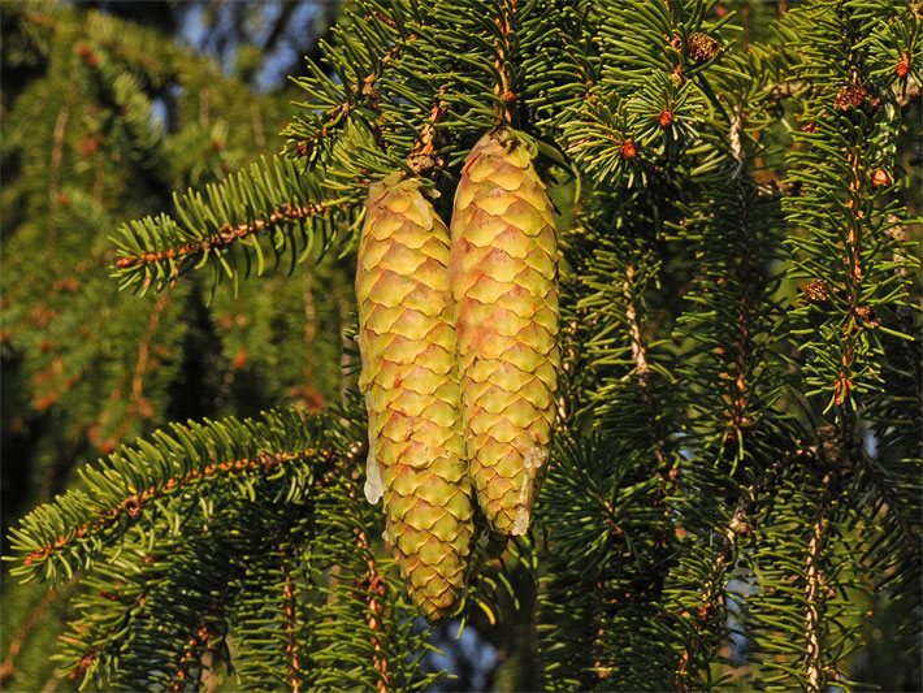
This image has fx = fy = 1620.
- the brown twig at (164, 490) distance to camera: 0.45 m
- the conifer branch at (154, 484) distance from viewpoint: 0.45 m
